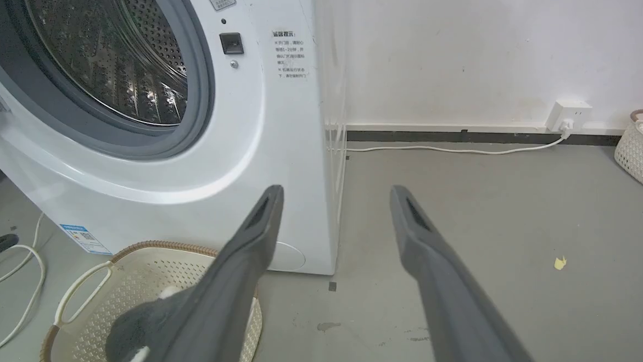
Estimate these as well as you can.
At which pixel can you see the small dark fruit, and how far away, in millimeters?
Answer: not in view
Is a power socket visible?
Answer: yes
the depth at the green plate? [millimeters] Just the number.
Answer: green plate not found
